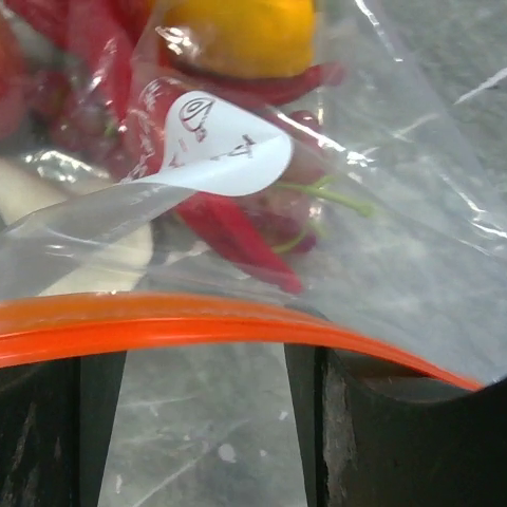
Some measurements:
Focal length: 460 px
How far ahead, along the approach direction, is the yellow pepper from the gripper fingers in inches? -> 3.9 inches
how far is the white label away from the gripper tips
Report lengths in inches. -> 2.3 inches
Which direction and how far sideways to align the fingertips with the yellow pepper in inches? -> 0.6 inches right
